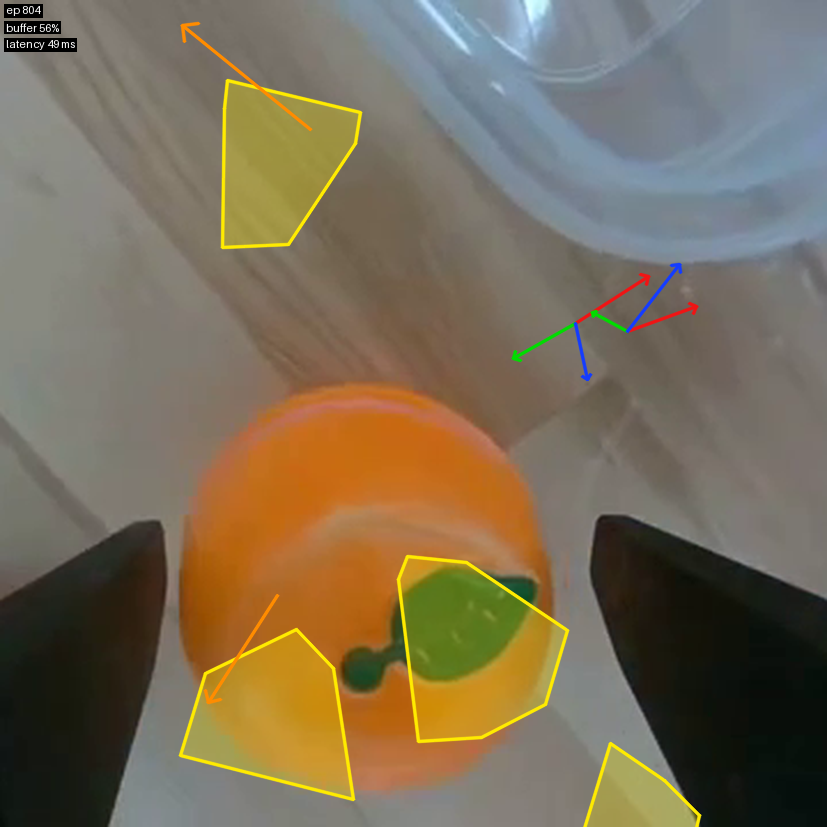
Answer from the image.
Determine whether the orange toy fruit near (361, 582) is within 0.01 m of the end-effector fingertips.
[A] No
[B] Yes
[A] No

